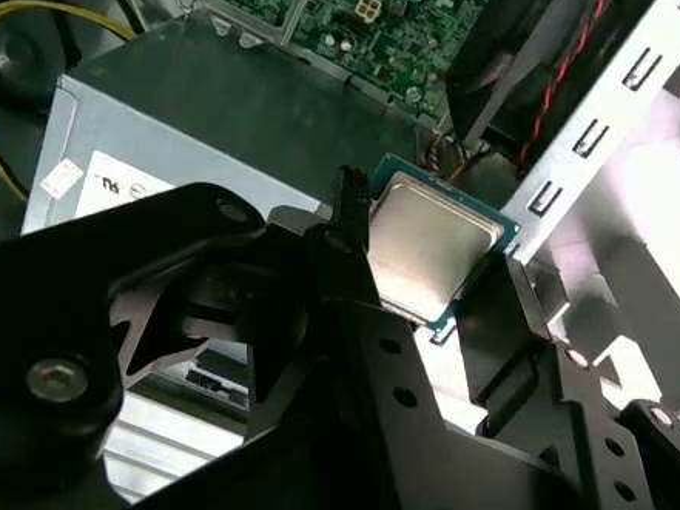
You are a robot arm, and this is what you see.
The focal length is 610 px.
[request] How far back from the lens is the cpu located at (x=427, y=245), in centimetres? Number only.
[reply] 15.3
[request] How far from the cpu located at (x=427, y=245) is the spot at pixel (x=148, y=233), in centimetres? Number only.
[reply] 7.6
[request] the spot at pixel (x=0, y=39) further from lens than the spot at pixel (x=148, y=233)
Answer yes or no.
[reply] yes
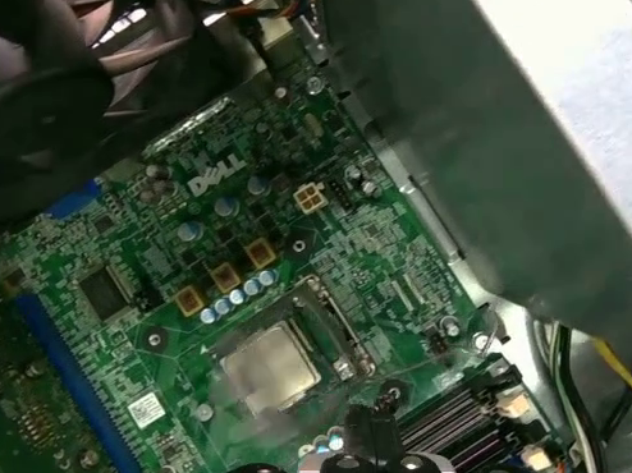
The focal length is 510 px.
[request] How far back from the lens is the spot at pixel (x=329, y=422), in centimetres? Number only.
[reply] 22.0
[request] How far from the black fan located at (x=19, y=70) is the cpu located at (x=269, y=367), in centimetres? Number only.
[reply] 14.7
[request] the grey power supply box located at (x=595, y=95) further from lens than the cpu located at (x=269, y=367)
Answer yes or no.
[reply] no
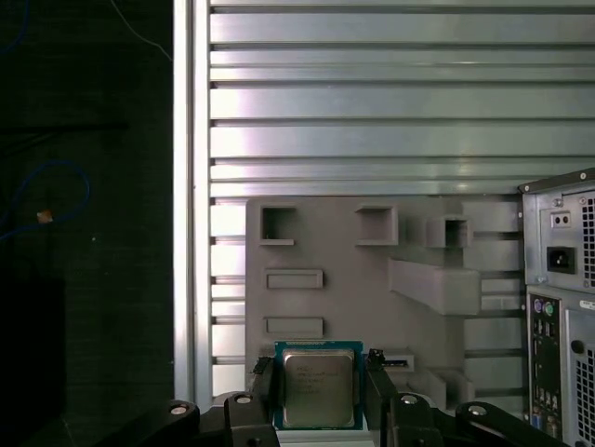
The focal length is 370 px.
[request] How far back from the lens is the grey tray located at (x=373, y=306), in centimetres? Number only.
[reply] 36.6
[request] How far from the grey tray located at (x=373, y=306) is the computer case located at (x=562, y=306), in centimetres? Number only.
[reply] 16.3
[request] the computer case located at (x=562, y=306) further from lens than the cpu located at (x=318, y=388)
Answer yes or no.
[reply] yes
